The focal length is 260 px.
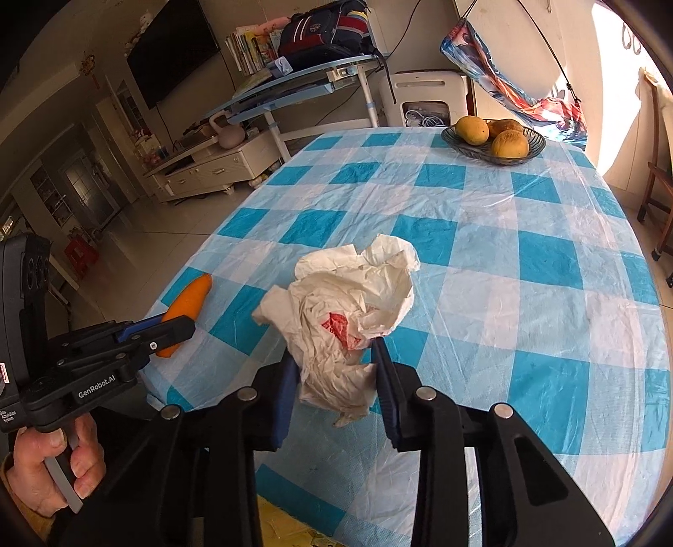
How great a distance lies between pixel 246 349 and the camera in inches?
6.92

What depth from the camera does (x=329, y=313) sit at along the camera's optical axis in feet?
0.37

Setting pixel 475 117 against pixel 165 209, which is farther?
pixel 165 209

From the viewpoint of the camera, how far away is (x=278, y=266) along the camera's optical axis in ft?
0.74

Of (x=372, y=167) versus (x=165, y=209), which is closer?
(x=372, y=167)

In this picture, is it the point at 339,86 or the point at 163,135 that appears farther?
the point at 163,135

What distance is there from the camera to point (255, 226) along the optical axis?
0.29m

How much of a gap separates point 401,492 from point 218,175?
176.4 cm

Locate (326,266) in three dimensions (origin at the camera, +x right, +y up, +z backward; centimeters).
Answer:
(-0.5, 0.8, -13.2)

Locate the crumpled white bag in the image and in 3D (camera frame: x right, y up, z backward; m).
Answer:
(348, 312), at (0.005, -0.013, -0.114)

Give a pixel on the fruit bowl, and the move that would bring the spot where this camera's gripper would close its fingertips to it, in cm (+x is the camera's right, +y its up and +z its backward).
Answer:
(496, 138), offset (20.0, 21.8, -11.5)

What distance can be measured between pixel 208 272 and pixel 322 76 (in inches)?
34.21

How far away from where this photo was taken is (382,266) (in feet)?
0.40

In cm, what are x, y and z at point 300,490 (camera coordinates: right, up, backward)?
(-1.9, -10.8, -10.1)

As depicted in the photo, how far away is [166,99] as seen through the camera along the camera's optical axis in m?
1.49

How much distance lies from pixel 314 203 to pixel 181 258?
1.28 meters

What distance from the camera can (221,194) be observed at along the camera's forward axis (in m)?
1.67

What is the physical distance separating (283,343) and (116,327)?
0.449ft

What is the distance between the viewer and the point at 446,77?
26.71 inches
